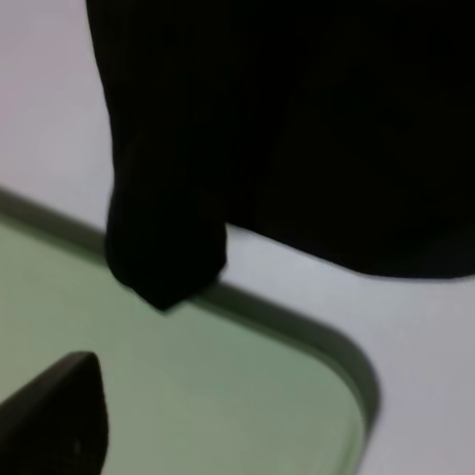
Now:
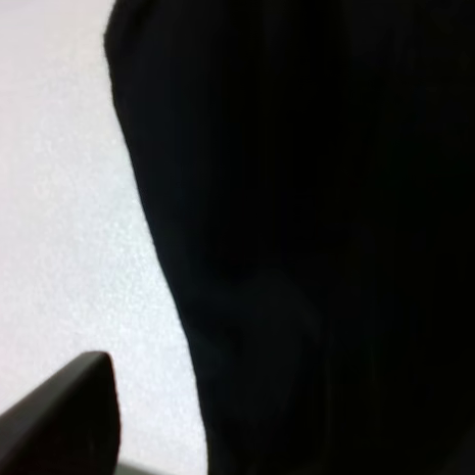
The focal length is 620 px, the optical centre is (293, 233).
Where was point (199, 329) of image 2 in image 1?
[113, 100]
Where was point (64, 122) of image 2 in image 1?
out of view
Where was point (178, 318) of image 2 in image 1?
[101, 92]
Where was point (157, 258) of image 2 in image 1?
[91, 47]
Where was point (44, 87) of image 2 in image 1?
out of view
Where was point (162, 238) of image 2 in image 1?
[95, 32]
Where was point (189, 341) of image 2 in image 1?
[107, 110]
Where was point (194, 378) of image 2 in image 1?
[108, 139]
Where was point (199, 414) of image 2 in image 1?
[110, 167]
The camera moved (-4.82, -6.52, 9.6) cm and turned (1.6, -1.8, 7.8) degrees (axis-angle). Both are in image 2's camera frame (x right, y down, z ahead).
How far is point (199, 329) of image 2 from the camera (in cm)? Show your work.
Match in image 1: (113, 100)
Lens distortion: small
Corrected for the turn = (113, 100) rotated by (-1.6, 1.8, -7.8) degrees = (120, 143)
Shift in y = 143 - 329 = -186 px
Pixels from centre = 143 - 233 = -90 px
Depth = (focal length · move down - pixels from centre · move ahead) / shift = (620 · (-6.52) - (-90) · 9.6) / (-186) = (-4042.4 - (-864)) / (-186) = -3178.4 / (-186) = 17.1 cm
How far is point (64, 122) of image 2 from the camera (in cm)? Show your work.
Match in image 1: out of view, so can't triangulate
Depth by eye ≈ 16.4 cm
